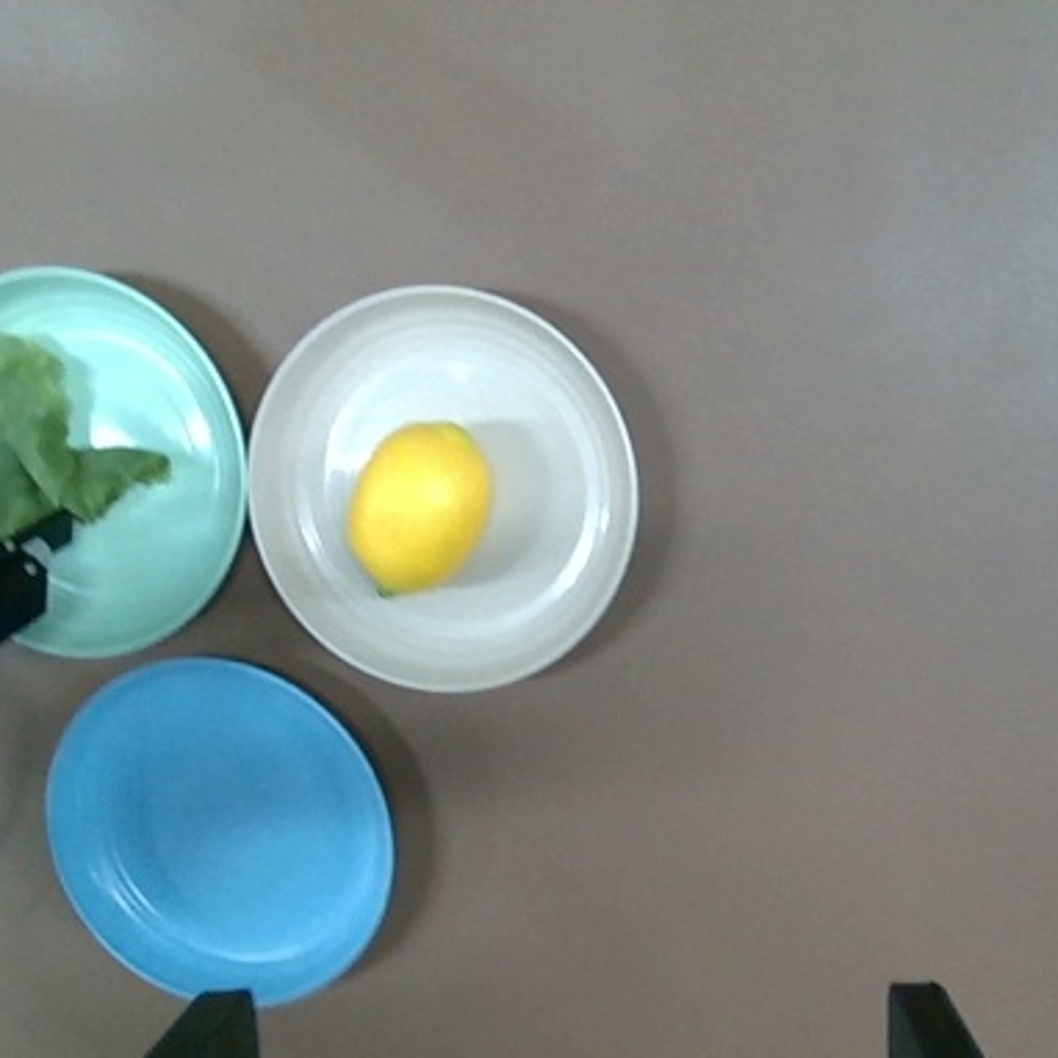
Width of the lemon @ (422, 502) greater than 0.1 metres?
Answer:
no
For a two-finger grasp, how wide is the plate @ (408, 355) in metres? Number only.
Answer:
0.195
Depth reading at the lemon @ (422, 502) in metres? Number only.
Answer:
0.486
Give me the range from the camera to the plate @ (408, 355). (in metres) Number only.
Answer:
0.532
What is the Euclidean distance between the plate @ (408, 355) and the lemon @ (422, 502) in metres? Number only.
Answer:
0.092
